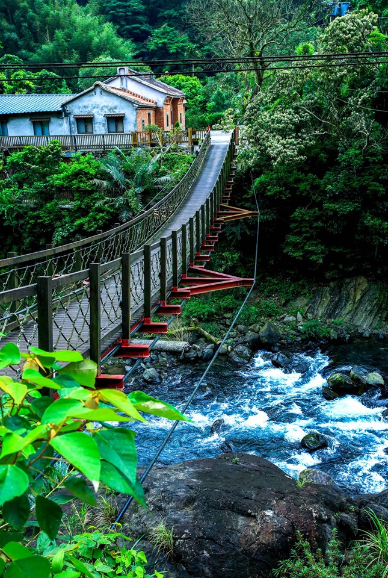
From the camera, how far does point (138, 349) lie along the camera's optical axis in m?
5.36

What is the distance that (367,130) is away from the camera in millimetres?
14625

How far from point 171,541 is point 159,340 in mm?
9507

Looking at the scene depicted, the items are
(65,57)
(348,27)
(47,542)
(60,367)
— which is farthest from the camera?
(65,57)

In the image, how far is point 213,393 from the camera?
12.4 metres

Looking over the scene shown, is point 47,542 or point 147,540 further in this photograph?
point 147,540

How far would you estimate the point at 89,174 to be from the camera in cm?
1806

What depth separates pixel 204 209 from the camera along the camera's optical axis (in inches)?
383

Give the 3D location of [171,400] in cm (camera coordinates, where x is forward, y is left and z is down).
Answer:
(1198, 54, 261)

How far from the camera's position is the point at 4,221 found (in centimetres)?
1869

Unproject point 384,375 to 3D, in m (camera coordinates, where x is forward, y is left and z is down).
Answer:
(12.66, -4.74, 2.15)

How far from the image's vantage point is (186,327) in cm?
1568

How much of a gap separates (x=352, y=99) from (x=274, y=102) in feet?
10.9

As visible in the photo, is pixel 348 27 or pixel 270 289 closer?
pixel 348 27

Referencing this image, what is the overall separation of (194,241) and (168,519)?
15.2ft

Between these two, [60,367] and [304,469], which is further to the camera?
[304,469]

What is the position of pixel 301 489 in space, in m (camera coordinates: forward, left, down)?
(6.80, -1.44, 2.67)

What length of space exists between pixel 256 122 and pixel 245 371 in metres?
7.71

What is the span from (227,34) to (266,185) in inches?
280

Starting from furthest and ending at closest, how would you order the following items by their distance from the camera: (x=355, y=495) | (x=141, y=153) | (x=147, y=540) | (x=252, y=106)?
(x=141, y=153)
(x=252, y=106)
(x=355, y=495)
(x=147, y=540)

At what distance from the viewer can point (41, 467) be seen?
3.33 feet

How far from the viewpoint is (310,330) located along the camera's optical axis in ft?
49.9

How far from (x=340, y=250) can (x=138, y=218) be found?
8.96 m
